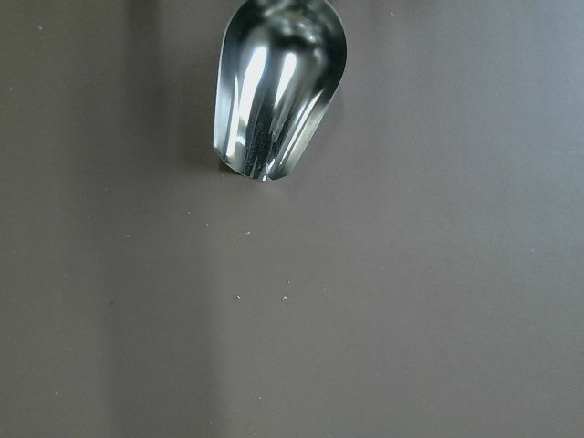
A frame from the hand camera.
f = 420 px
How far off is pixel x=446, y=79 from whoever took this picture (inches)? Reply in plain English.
It's roughly 14.5 inches from the lens.
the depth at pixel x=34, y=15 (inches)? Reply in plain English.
14.0 inches.
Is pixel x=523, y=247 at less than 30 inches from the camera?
yes
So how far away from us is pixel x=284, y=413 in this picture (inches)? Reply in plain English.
Roughly 14.2 inches from the viewpoint.
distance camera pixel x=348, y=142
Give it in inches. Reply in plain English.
That's 14.3 inches.
